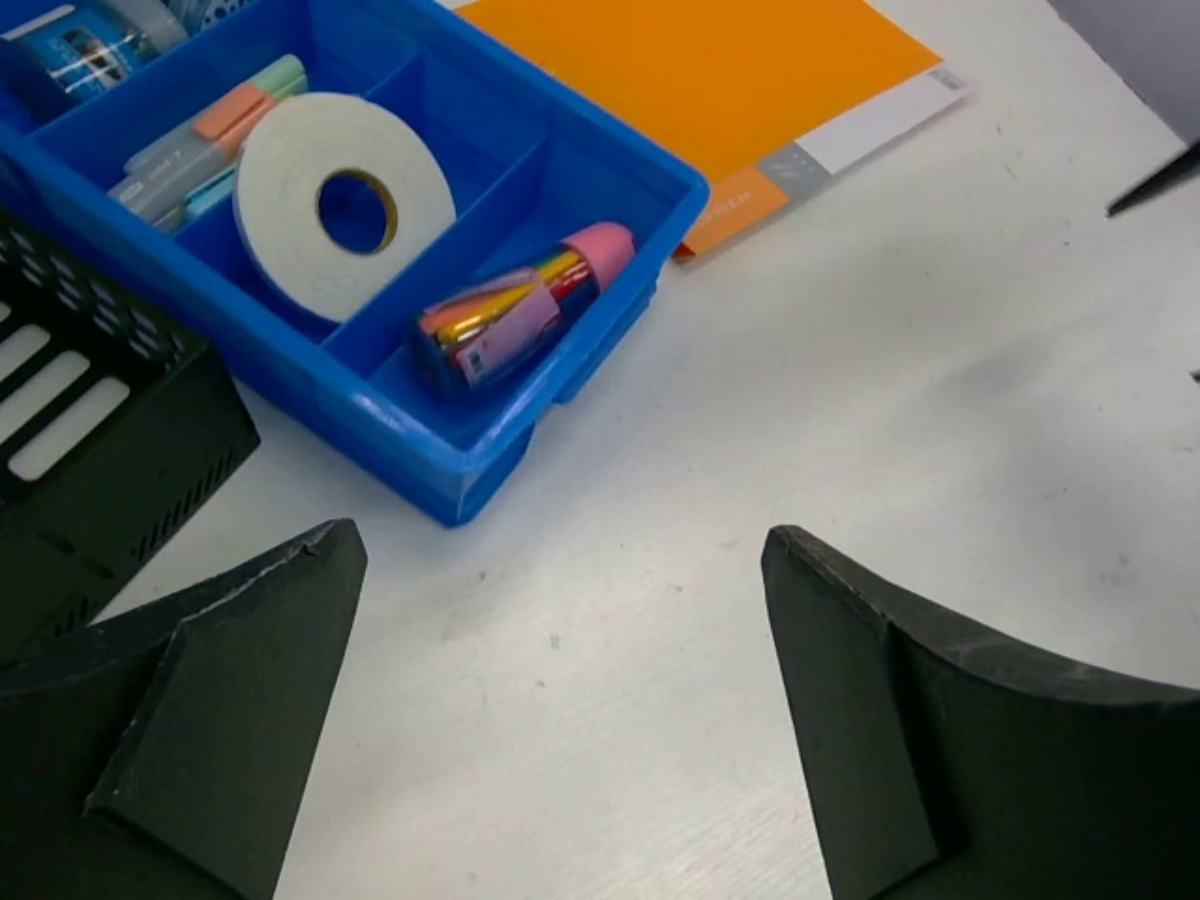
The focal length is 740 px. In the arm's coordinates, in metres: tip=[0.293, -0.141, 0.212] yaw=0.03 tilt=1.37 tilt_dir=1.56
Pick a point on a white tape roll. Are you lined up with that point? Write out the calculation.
White tape roll: pixel (347, 207)
Going straight down, the gripper lands at: (484, 699)
Gap right in the picture ≈ -0.094 m
Gap up in the picture ≈ 0.253 m
Picture right, in the arm's axes = (cos(yaw), sin(yaw)) = (cos(0.03), sin(0.03)) = (1.000, 0.030)
Picture up, in the arm's axes = (-sin(yaw), cos(yaw)) = (-0.030, 1.000)
Move = gap right × picture right + gap up × picture up = -0.094 × (1.000, 0.030) + 0.253 × (-0.030, 1.000) = (-0.102, 0.250) m
Target = tip + move = (0.293, -0.141) + (-0.102, 0.250) = (0.191, 0.109) m
Length of the move = √((-0.102)² + 0.250²) = 0.270 m
Lined up (within 0.02 m)? 0.270 ≥ 0.02, so no
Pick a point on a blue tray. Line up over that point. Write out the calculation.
Blue tray: pixel (619, 188)
Going straight down, the gripper lands at: (484, 699)
Gap right in the picture ≈ 0.045 m
Gap up in the picture ≈ 0.241 m
Picture right, in the arm's axes = (cos(yaw), sin(yaw)) = (cos(0.03), sin(0.03)) = (1.000, 0.030)
Picture up, in the arm's axes = (-sin(yaw), cos(yaw)) = (-0.030, 1.000)
Move = gap right × picture right + gap up × picture up = 0.045 × (1.000, 0.030) + 0.241 × (-0.030, 1.000) = (0.038, 0.242) m
Target = tip + move = (0.293, -0.141) + (0.038, 0.242) = (0.331, 0.101) m
Length of the move = √(0.038² + 0.242²) = 0.245 m
Lined up before moving (within 0.02 m)? 0.245 ≥ 0.02, so no
